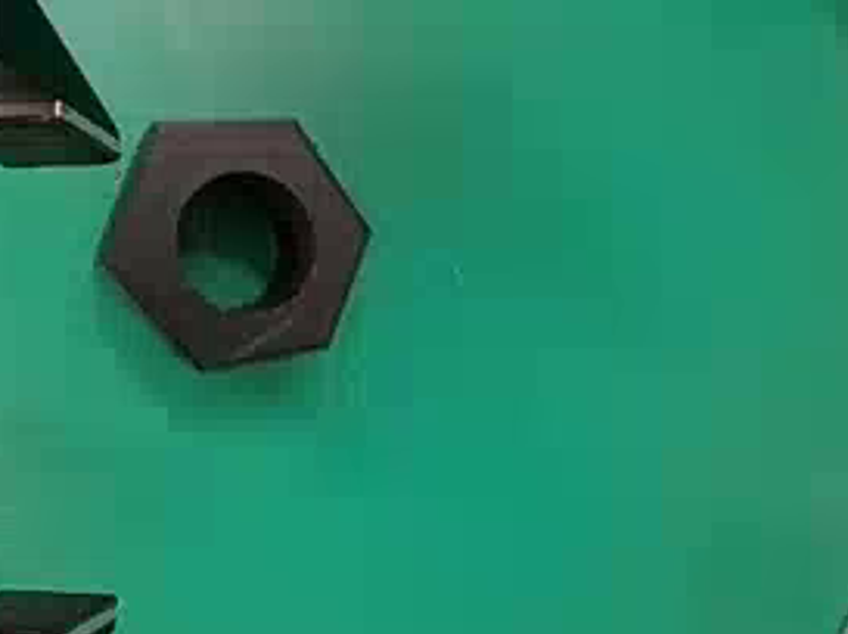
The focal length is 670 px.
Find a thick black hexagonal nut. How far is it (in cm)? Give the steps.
Position in the image: (253, 156)
Endpoints: (107, 245), (364, 245)
Size in pixels = 364 - 107 = 257 px
True size ≈ 9.1 cm
Depth = focal length × true size / size in pixels = 670 × 9.1 / 257 = 23.7 cm
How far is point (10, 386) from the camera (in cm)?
25.9
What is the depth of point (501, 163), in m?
0.344
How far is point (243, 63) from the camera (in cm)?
27.9
